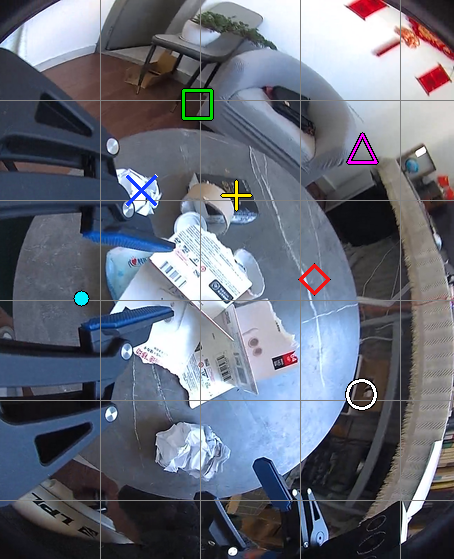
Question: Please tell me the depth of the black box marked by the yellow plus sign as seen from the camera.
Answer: roughly 218 mm

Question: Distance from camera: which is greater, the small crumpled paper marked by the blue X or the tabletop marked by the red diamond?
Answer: the tabletop

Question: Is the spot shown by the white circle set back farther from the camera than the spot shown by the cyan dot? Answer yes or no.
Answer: yes

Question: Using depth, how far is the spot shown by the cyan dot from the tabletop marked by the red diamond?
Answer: roughly 283 mm

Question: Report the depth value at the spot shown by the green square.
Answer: roughly 1087 mm

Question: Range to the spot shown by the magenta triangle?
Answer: roughly 1075 mm

